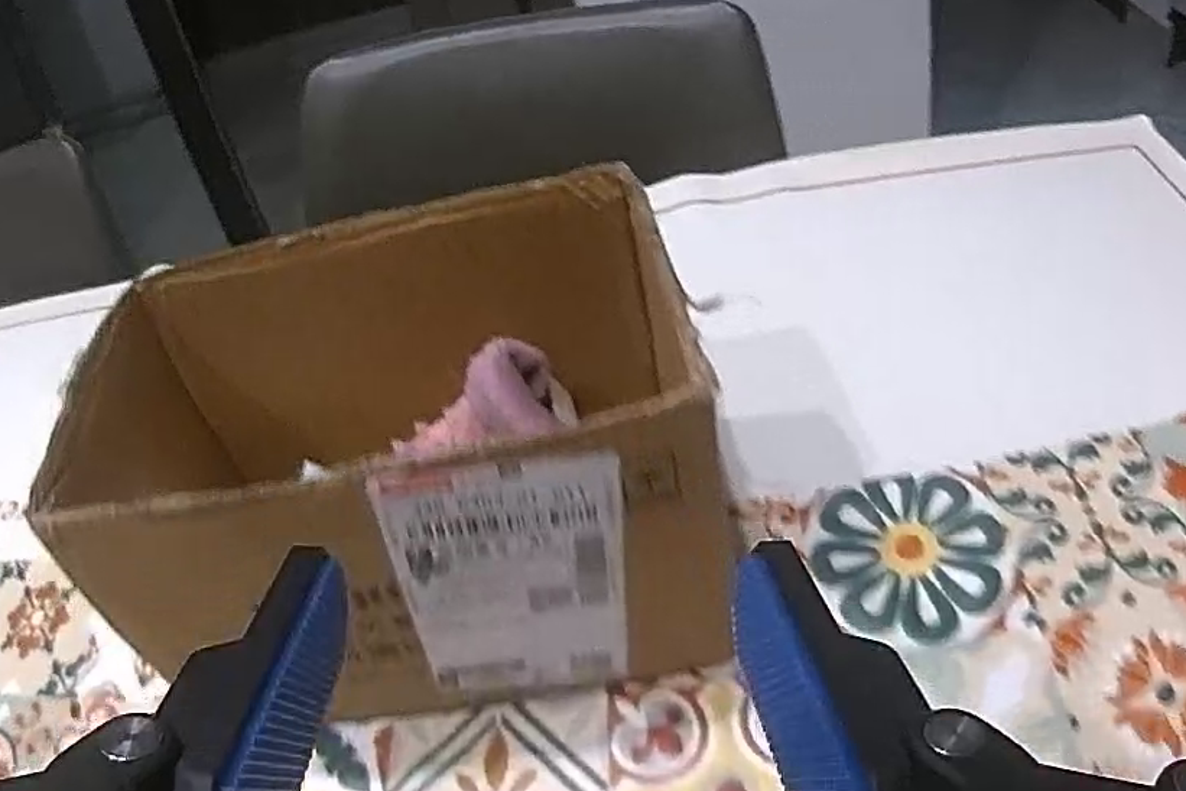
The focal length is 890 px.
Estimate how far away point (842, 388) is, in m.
0.437
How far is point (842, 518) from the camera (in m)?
0.377
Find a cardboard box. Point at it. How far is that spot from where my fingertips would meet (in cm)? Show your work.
Where the fingertips would meet: at (545, 574), depth ≈ 12.9 cm
Cardboard box: at (239, 366), depth ≈ 40.1 cm
Forward = object depth − fingertip depth = 40.1 − 12.9 = 27.2 cm
Right of the fingertips ≈ -14.1 cm
Down from the fingertips ≈ -1.9 cm
Total distance = √(forward² + right² + down²) = √(27.2² + (-14.1)² + (-1.9)²) = 30.7 cm
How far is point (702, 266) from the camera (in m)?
0.542
